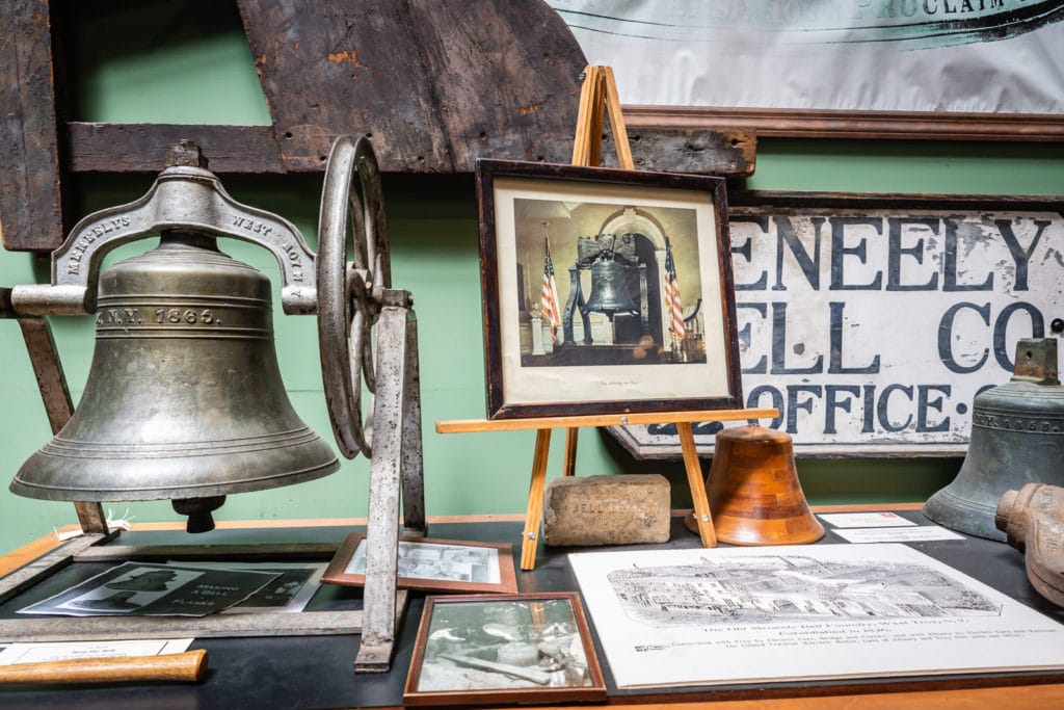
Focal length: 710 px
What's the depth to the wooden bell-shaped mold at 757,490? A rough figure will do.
approx. 44 in
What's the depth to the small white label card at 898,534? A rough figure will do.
approx. 46 in
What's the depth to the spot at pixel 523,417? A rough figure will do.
approx. 40 in
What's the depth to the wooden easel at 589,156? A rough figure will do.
approx. 46 in
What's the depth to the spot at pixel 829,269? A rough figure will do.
approx. 55 in
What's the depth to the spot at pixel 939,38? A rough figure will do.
approx. 56 in
